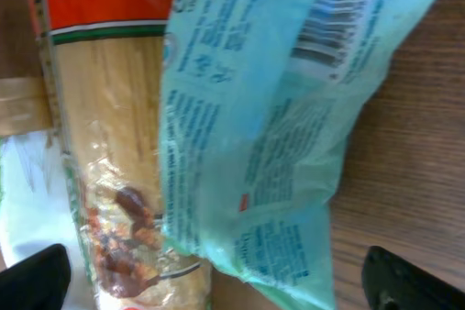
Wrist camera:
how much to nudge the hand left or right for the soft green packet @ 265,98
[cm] Looks like 1.4 cm to the right.
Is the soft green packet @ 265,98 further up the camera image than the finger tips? Yes.
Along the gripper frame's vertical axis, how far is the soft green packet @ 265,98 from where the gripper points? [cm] The gripper should go 5.0 cm up.
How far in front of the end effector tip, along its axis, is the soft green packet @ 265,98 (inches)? Roughly 0.4 in.
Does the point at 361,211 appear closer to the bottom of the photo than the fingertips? No.
